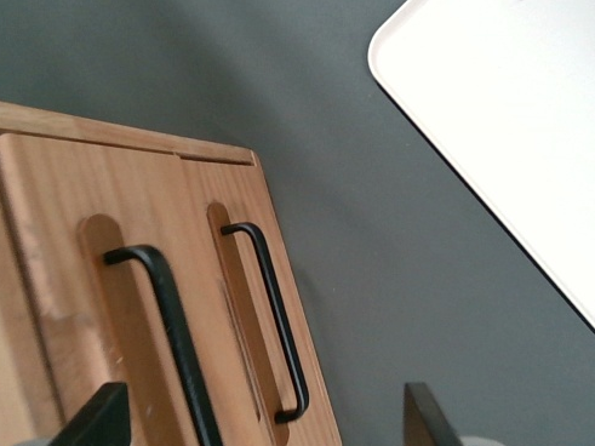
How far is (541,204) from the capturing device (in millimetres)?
422

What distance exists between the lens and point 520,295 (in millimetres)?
436

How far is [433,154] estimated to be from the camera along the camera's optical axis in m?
0.452

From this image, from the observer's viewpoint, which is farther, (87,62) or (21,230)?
(87,62)

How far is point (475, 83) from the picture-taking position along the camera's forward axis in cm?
43.2

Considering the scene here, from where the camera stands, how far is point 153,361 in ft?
0.817

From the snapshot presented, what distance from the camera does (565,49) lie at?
1.336 ft

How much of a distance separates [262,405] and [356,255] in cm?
18.8

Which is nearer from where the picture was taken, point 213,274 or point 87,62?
point 213,274

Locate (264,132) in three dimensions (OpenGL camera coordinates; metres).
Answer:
(-0.036, 0.098, -0.507)

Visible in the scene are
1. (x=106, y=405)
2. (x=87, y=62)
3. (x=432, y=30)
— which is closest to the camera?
(x=106, y=405)

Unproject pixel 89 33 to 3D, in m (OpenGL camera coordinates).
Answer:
(-0.257, 0.234, -0.571)

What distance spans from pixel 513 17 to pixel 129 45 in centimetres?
41.6

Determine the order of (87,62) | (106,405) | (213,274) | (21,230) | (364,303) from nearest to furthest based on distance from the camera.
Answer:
1. (106,405)
2. (21,230)
3. (213,274)
4. (364,303)
5. (87,62)

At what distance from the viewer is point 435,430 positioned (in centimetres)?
10.8

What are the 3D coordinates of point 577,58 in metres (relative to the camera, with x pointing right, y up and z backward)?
(0.241, 0.142, -0.405)

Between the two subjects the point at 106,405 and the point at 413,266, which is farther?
the point at 413,266

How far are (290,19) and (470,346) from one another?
1.234 ft

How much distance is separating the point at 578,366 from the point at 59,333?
43.1 centimetres

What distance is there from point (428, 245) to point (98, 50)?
45.2cm

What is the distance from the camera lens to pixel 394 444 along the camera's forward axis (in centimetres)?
48.8

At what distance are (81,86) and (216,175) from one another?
297mm

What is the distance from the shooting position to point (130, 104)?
0.560 meters
